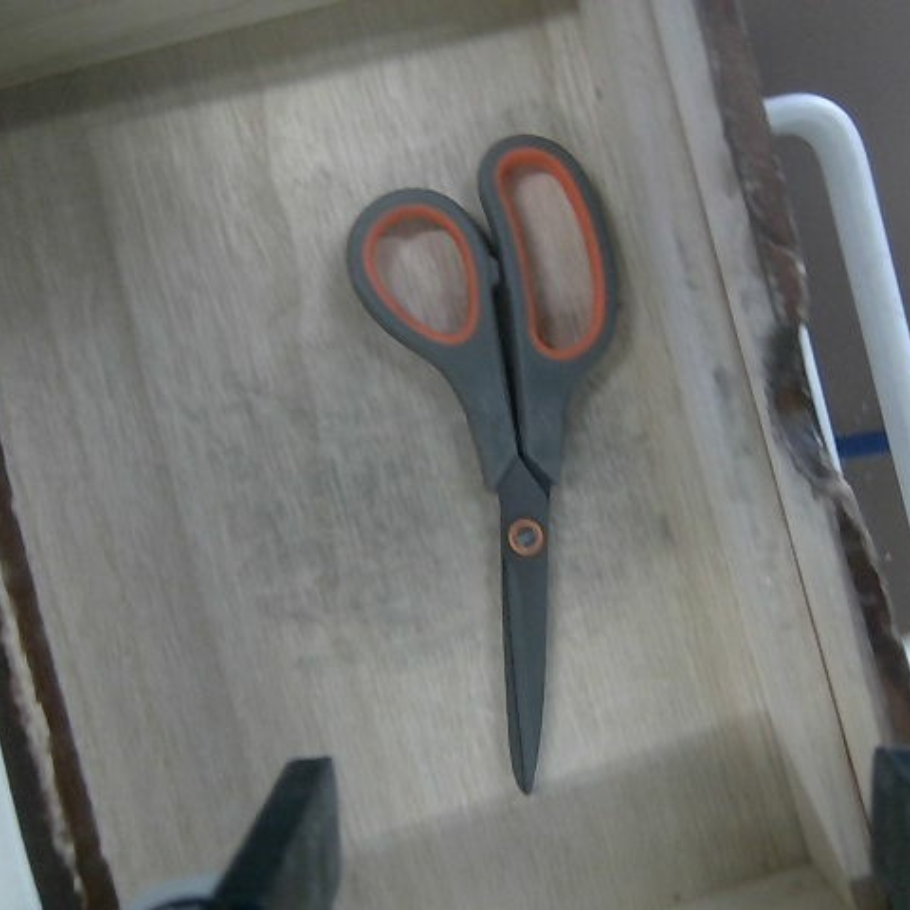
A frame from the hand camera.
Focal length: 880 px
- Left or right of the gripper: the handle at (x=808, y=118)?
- right
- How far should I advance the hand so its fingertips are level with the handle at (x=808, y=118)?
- 9.0 cm
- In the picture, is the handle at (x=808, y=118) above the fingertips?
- yes
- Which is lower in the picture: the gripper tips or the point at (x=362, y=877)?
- the point at (x=362, y=877)
